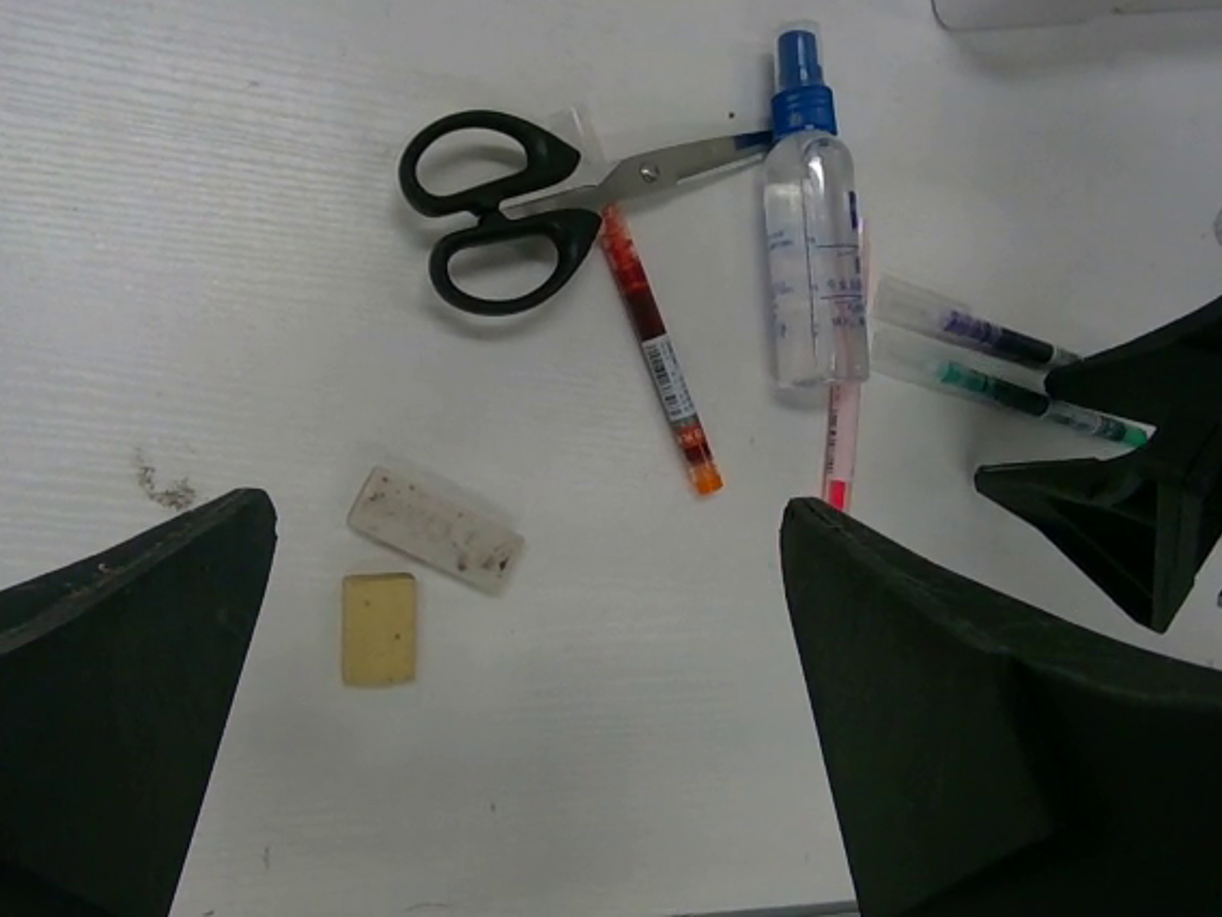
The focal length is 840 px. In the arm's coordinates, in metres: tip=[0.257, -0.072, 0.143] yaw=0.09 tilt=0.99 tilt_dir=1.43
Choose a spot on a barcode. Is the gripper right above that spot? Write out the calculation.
Barcode: at (670, 379)
Going straight down, the gripper lands at: (408, 491)
Offset right in the image ≈ 0.089 m
Offset up in the image ≈ 0.039 m
Image right, in the arm's axes = (cos(yaw), sin(yaw)) = (cos(0.09), sin(0.09)) = (0.996, 0.090)
Image up, in the arm's axes = (-sin(yaw), cos(yaw)) = (-0.090, 0.996)
Move = offset right × image right + offset up × image up = 0.089 × (0.996, 0.090) + 0.039 × (-0.090, 0.996) = (0.085, 0.047) m
Target = tip + move = (0.257, -0.072) + (0.085, 0.047) = (0.342, -0.025) m
Distance to move = √(0.085² + 0.047²) = 0.097 m
Lined up (within 0.02 m)? 0.097 ≥ 0.02, so no
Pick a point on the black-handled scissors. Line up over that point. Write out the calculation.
Black-handled scissors: at (564, 218)
Going straight down, the gripper lands at: (408, 491)
Offset right in the image ≈ 0.046 m
Offset up in the image ≈ 0.088 m
Image right, in the arm's axes = (cos(yaw), sin(yaw)) = (cos(0.09), sin(0.09)) = (0.996, 0.090)
Image up, in the arm's axes = (-sin(yaw), cos(yaw)) = (-0.090, 0.996)
Move = offset right × image right + offset up × image up = 0.046 × (0.996, 0.090) + 0.088 × (-0.090, 0.996) = (0.038, 0.092) m
Target = tip + move = (0.257, -0.072) + (0.038, 0.092) = (0.295, 0.020) m
Distance to move = √(0.038² + 0.092²) = 0.100 m
Lined up before moving (within 0.02 m)? 0.100 ≥ 0.02, so no
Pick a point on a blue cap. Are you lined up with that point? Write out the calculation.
Blue cap: at (803, 108)
Going straight down, the gripper lands at: (408, 491)
Offset right in the image ≈ 0.134 m
Offset up in the image ≈ 0.136 m
Image right, in the arm's axes = (cos(yaw), sin(yaw)) = (cos(0.09), sin(0.09)) = (0.996, 0.090)
Image up, in the arm's axes = (-sin(yaw), cos(yaw)) = (-0.090, 0.996)
Move = offset right × image right + offset up × image up = 0.134 × (0.996, 0.090) + 0.136 × (-0.090, 0.996) = (0.121, 0.148) m
Target = tip + move = (0.257, -0.072) + (0.121, 0.148) = (0.378, 0.076) m
Distance to move = √(0.121² + 0.148²) = 0.191 m
Lined up (within 0.02 m)? 0.191 ≥ 0.02, so no
